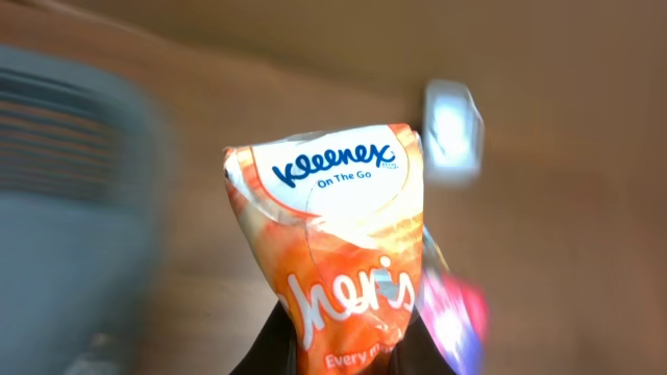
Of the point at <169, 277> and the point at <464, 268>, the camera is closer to the point at <169, 277>.
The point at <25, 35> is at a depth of 49.5 centimeters.
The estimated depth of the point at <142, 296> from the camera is 42.8 centimeters.
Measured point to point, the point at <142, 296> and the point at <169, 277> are 3.8 centimeters apart.
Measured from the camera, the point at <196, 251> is 46.1 centimeters away.
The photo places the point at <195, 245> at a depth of 46.3 centimeters.
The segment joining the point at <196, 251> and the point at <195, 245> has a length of 0.9 centimeters.
